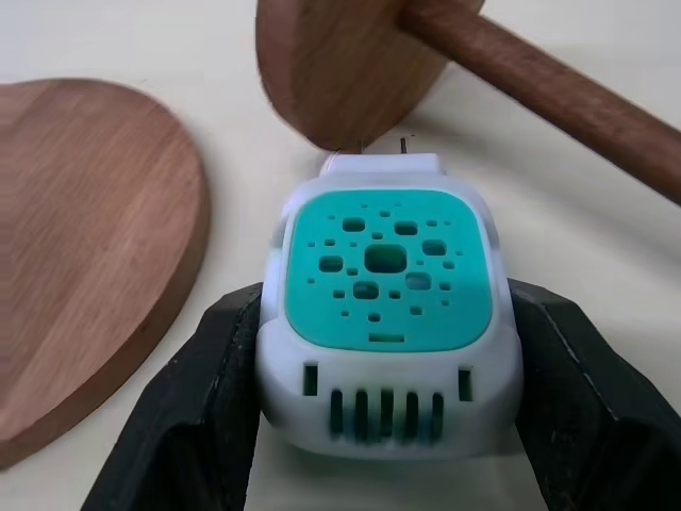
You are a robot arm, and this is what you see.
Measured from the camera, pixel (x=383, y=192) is 9.7cm away.
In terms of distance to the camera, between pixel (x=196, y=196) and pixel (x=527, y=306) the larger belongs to pixel (x=196, y=196).
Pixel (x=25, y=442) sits 9.6cm from the camera.
